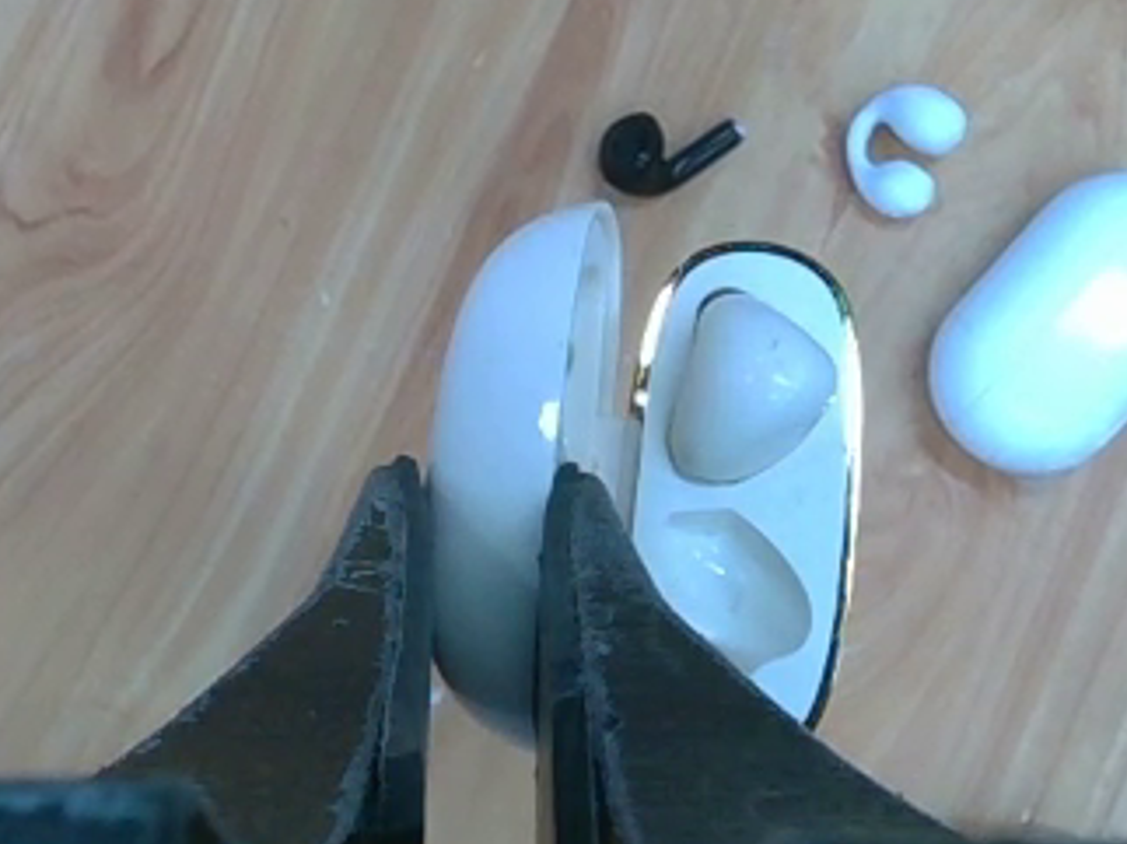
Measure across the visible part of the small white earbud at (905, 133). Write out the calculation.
Physical size ~ 2.7 cm
Opposite edges: (870, 204), (928, 88)
Size in pixels = sqrt((928 - 870)**2 + (204 - 88)**2) = 130 px
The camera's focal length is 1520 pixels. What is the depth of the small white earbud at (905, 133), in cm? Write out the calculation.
Distance = focal length * physical size / size in pixels = 1520 * 2.7 / 130 = 31.6 cm
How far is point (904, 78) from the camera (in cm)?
33.1
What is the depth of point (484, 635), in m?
0.101
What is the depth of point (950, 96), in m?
0.319
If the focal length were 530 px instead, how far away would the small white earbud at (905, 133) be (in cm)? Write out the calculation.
Distance = focal length * physical size / size in pixels = 530 * 2.7 / 130 = 11.0 cm
